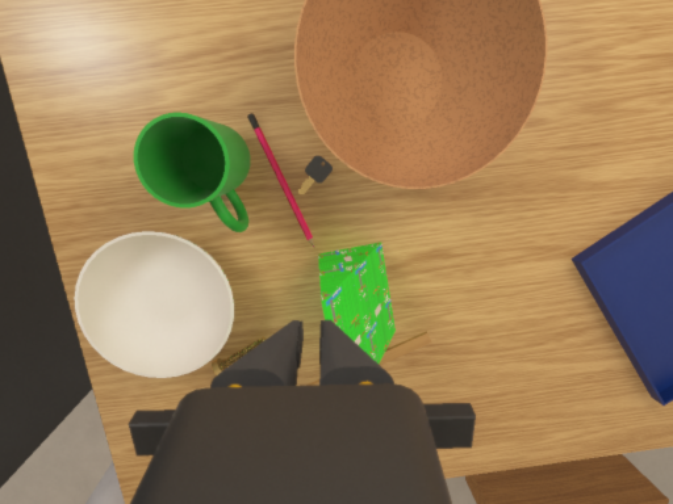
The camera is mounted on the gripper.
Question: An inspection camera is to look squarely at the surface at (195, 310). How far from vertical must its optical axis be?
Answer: Approximately 3 deg.

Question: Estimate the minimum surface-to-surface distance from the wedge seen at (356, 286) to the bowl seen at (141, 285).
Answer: Approximately 8.8 cm.

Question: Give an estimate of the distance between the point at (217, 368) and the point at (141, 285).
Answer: Approximately 11.9 cm.

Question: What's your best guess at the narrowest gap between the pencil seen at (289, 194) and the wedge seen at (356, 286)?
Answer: Approximately 0.9 cm.

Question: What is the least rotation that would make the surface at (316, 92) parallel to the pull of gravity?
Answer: Approximately 27 deg.

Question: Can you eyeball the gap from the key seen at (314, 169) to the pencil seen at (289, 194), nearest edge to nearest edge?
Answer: Approximately 0.6 cm.

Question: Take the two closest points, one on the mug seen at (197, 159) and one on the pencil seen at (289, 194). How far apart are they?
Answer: Approximately 1.3 cm.

